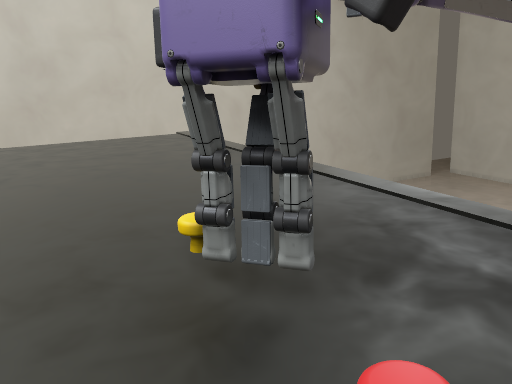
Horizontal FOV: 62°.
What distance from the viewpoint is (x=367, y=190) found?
0.552 meters

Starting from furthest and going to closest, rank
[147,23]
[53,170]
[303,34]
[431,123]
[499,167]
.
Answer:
1. [431,123]
2. [499,167]
3. [147,23]
4. [53,170]
5. [303,34]

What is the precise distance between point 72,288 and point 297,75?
0.720 ft

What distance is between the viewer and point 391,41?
422.5cm

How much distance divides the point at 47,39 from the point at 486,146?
165.29 inches

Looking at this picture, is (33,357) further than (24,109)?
No

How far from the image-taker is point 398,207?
0.471 m

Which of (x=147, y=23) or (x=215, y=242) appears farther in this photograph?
(x=147, y=23)

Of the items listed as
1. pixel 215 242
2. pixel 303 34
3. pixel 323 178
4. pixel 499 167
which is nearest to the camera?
pixel 303 34

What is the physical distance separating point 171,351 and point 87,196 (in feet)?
1.345

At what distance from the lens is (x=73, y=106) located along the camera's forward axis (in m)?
3.121

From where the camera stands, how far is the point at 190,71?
23.3cm

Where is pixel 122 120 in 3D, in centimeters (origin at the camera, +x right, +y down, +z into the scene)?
(-103.0, -55.2, 328.6)

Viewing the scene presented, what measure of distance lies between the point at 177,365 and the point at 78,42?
3304mm

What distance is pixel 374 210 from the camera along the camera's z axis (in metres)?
0.464

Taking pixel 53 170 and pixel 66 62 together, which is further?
pixel 66 62

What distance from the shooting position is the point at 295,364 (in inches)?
8.35

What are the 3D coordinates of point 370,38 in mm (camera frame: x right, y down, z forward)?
(1105, -1482, 4112)

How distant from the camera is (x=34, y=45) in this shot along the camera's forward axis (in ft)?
9.653

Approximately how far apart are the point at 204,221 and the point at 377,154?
4372 millimetres

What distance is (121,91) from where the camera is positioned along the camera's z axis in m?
3.242

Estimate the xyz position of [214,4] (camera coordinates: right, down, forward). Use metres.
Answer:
(-0.021, -0.095, 0.217)

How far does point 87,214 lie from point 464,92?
4.932 m
